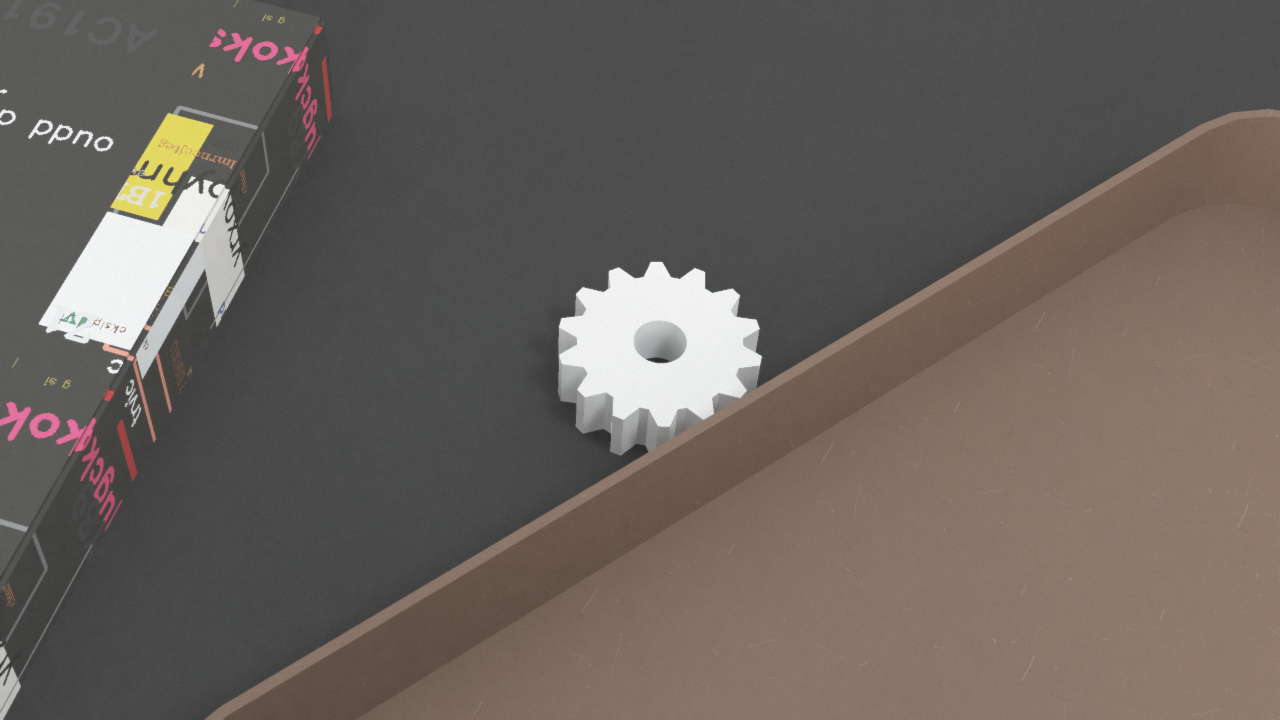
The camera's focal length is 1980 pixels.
Looking at this photo, would you say the point at (572, 185) is nearer to the camera than the point at (1205, 611)? True or false? False.
Say whether the gear at (654, 330) is located less than 180 mm from the camera that shot this. True or false? False.
Could you estimate how far the point at (1191, 520) is from the camera? Roughly 389 mm.
From the camera, how far is the point at (1117, 177)? Roughly 404 mm.
Let me know the depth of the point at (626, 274). Roughly 406 mm.
Quick one: depth of the point at (1153, 458)? Roughly 397 mm.
